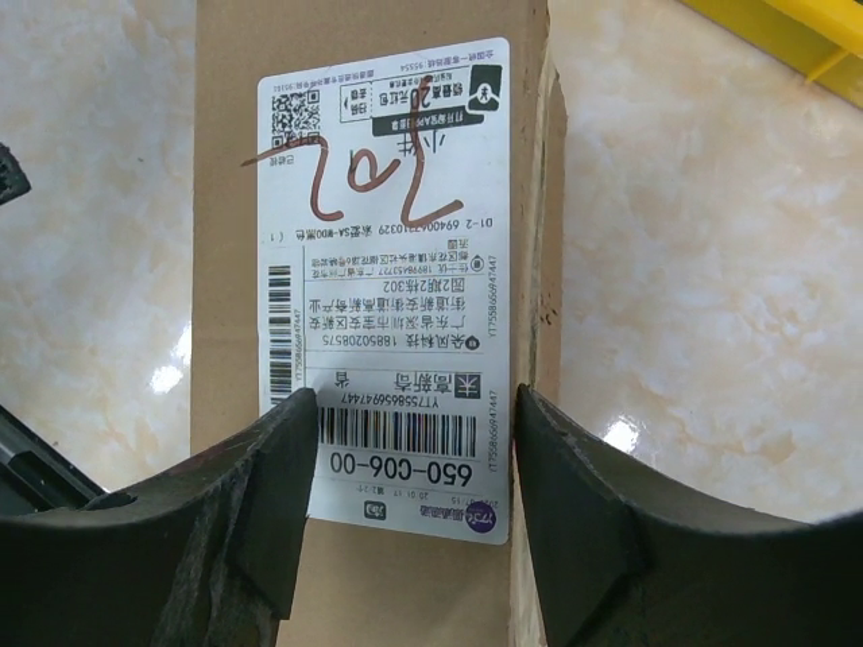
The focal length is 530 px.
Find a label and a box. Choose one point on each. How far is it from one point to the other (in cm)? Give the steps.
Label: at (384, 158), depth ≈ 14.4 cm
Box: at (372, 587), depth ≈ 14.6 cm
Offset in the image plane ≈ 11.8 cm
Depth offset = 14.6 − 14.4 = 0.2 cm
Total distance = √(offset in the image plane² + depth offset²) = √(11.8² + 0.2²) = 11.8 cm
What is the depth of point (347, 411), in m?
0.147
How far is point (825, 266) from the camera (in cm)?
29.3
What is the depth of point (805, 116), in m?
0.293
